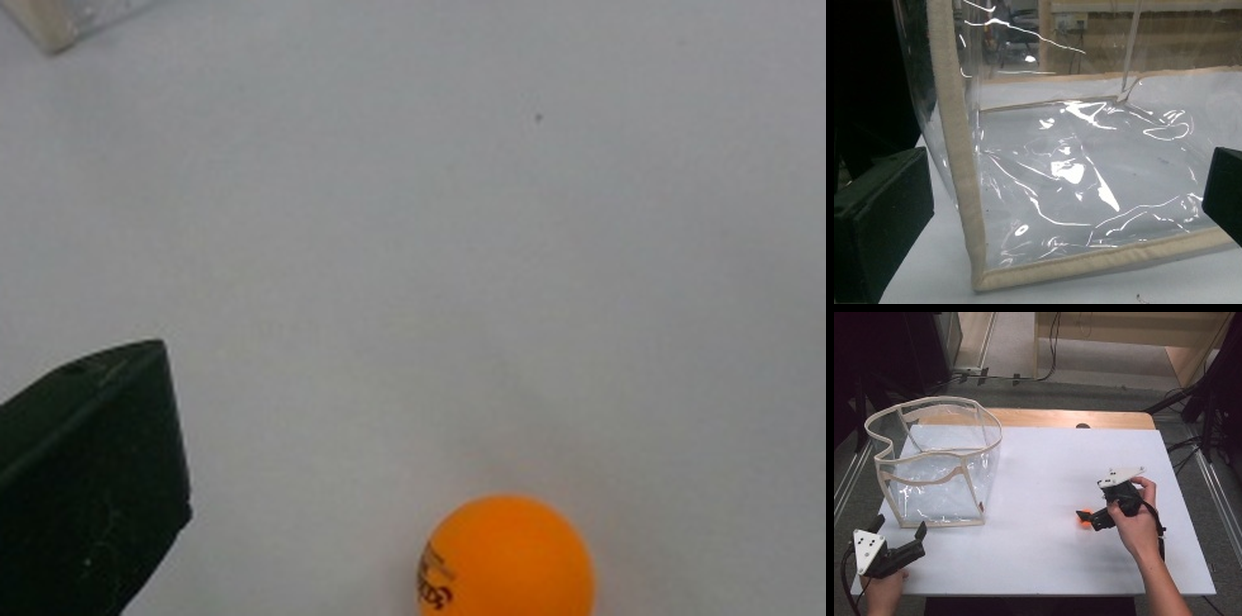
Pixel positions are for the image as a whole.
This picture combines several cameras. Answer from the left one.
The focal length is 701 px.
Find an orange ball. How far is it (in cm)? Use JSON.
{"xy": [509, 585], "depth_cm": 14.3}
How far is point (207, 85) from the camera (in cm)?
25.1
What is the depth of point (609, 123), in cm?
24.4
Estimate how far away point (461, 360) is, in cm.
20.5
